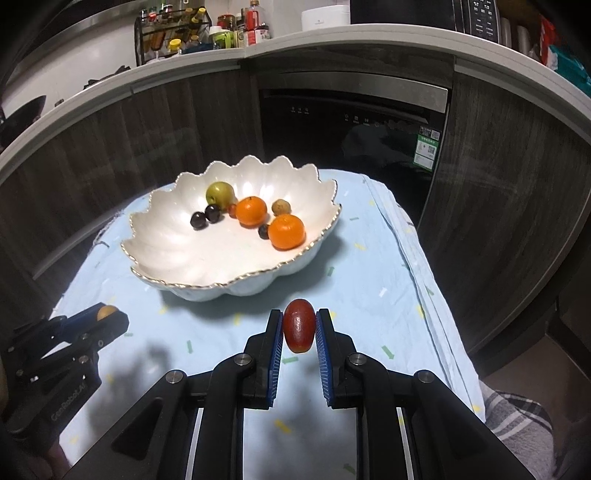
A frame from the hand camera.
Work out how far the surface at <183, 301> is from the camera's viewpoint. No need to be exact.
approx. 0.24 meters
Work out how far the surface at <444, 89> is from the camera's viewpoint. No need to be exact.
approx. 0.25 meters
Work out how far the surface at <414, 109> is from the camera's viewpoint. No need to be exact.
approx. 0.33 meters
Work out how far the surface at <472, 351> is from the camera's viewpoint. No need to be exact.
approx. 0.46 meters
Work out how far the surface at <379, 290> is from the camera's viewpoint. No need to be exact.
approx. 0.24 meters
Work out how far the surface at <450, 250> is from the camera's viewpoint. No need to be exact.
approx. 0.42 meters
